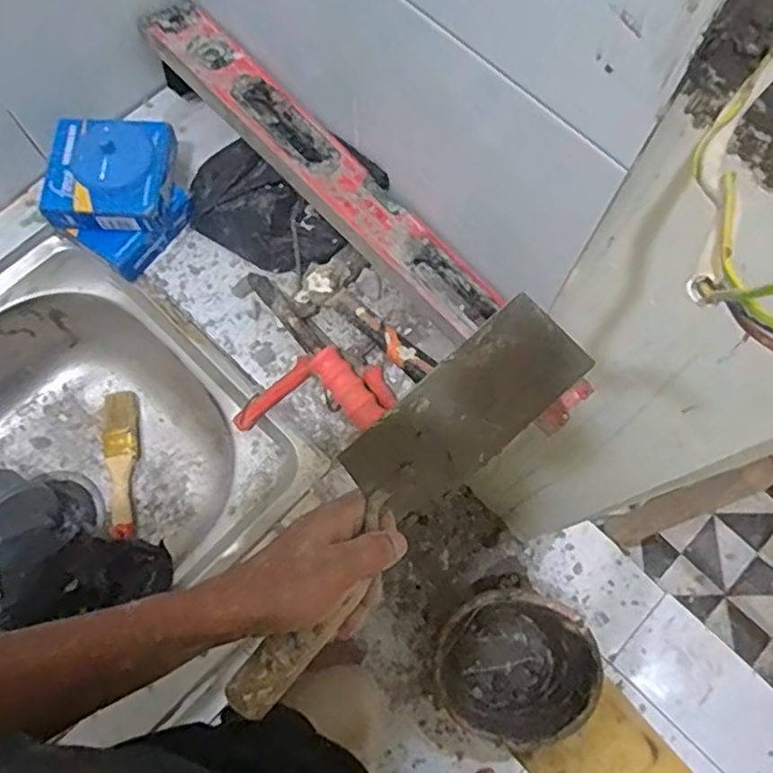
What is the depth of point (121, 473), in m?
0.73
